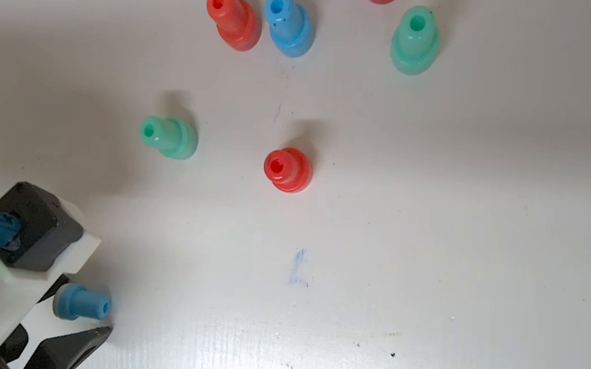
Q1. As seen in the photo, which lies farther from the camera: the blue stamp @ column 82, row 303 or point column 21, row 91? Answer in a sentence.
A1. In this photo, of the blue stamp @ column 82, row 303 and point column 21, row 91, the more distant one is point column 21, row 91.

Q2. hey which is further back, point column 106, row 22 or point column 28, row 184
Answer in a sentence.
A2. Depth comparison of point column 106, row 22 and point column 28, row 184: the farther is point column 106, row 22.

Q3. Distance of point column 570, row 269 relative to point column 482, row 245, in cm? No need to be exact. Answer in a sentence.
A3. The segment joining point column 482, row 245 and point column 570, row 269 has a length of 5cm.

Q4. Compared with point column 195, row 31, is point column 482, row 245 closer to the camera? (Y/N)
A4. Y

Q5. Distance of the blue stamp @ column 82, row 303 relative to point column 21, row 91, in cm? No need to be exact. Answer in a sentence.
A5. Point column 21, row 91 and the blue stamp @ column 82, row 303 sit about 17cm from each other.

